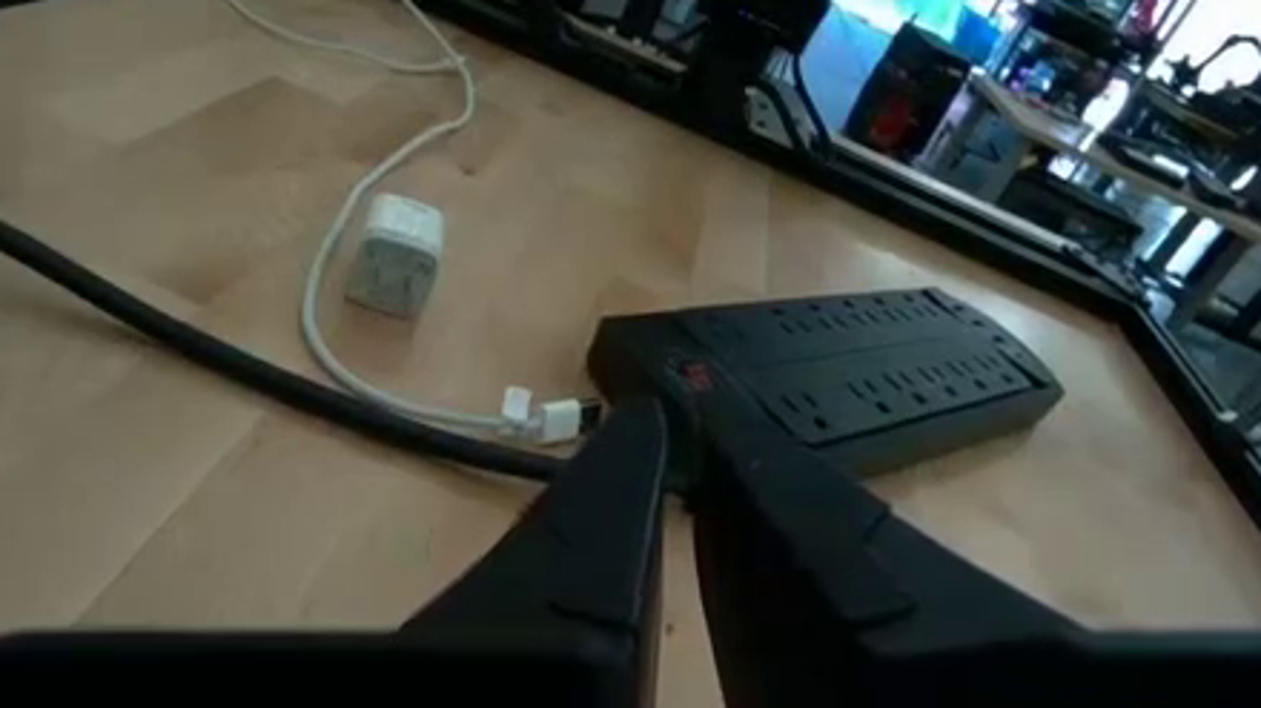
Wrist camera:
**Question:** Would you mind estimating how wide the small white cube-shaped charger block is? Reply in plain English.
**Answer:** The small white cube-shaped charger block is roughly 0.029 metres across.

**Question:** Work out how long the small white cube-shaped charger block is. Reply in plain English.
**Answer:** End to end, the small white cube-shaped charger block spans about 0.046 metres.

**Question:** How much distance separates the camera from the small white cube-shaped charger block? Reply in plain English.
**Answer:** Judging by eye, the small white cube-shaped charger block is 0.358 metres from the camera.

